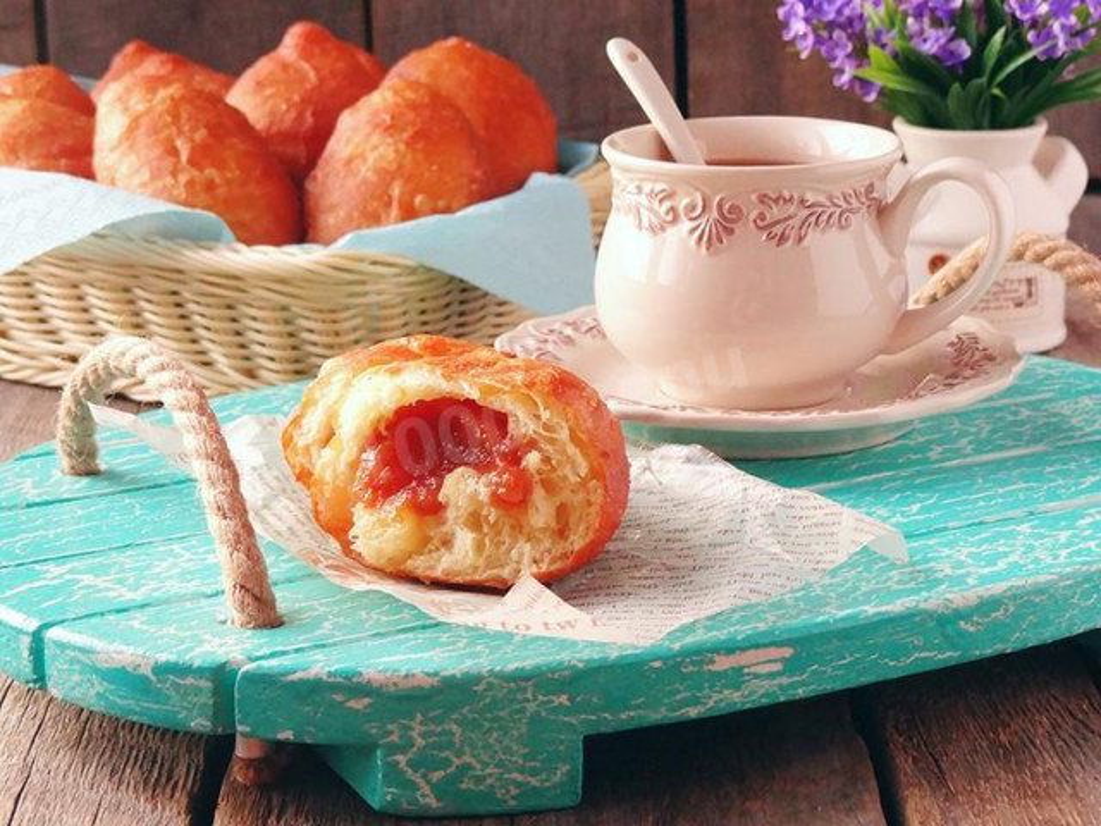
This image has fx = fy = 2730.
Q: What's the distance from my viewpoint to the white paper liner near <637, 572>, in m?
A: About 0.656 meters from the camera.
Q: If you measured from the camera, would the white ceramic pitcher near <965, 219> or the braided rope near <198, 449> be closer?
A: The braided rope is the nearer one.
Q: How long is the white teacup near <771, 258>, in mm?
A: I'd put the white teacup near <771, 258> at 113 millimeters.
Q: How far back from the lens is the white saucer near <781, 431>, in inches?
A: 28.6 inches from the camera.
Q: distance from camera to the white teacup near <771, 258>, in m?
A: Roughly 0.730 meters from the viewpoint.
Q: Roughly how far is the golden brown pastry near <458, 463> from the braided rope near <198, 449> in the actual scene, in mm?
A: Looks like 63 millimeters.
